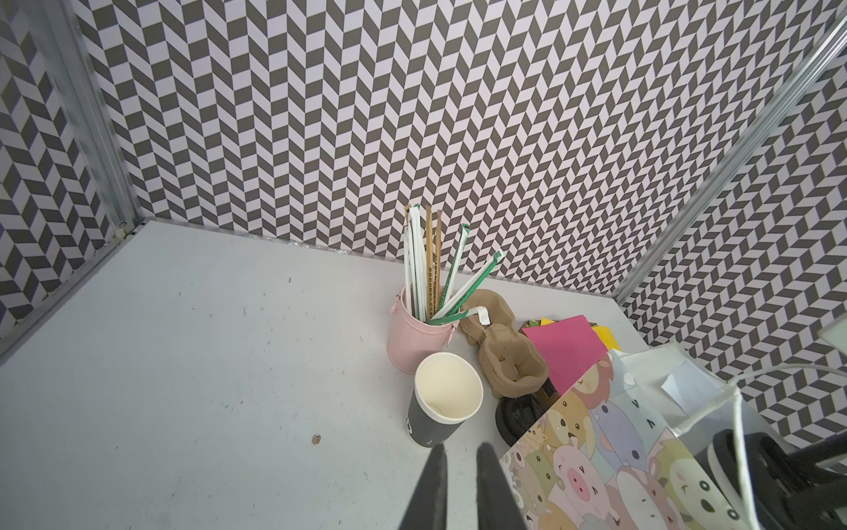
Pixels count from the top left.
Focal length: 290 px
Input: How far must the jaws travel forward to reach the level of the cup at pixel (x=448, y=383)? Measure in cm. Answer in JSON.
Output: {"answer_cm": 25}
